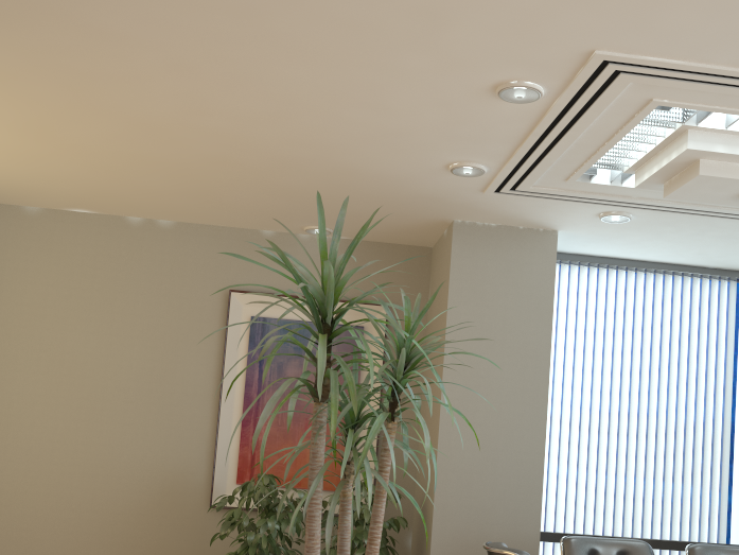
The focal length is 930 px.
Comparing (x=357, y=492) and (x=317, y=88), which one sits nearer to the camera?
(x=357, y=492)

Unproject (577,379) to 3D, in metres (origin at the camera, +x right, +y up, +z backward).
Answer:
(1.70, -0.83, -7.59)

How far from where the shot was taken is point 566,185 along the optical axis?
19.4 feet

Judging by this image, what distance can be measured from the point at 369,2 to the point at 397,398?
174 cm

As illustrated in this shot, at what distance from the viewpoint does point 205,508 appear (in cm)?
728

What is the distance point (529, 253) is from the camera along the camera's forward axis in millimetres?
6948

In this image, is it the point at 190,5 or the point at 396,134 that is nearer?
the point at 190,5

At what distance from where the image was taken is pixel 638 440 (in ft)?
24.7

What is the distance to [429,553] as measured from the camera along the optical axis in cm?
649

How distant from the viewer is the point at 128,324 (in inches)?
295

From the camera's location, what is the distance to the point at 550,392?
7562 mm

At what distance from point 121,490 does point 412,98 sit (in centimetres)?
417

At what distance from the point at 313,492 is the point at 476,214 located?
4.29 m

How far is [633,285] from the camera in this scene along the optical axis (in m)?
7.80

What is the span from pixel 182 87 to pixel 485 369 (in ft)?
10.0

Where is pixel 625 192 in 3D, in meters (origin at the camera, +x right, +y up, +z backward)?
(1.62, 0.53, -5.96)

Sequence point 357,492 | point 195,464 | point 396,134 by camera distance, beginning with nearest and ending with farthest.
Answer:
1. point 357,492
2. point 396,134
3. point 195,464

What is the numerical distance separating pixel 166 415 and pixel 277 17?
13.7ft

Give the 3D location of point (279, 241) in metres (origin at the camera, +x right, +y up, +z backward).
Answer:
(-0.74, 0.29, -7.73)

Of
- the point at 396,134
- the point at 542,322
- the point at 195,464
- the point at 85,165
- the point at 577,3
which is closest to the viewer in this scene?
the point at 577,3

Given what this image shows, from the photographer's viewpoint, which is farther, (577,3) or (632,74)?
(632,74)

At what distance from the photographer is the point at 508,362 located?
678cm

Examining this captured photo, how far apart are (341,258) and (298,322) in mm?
4757
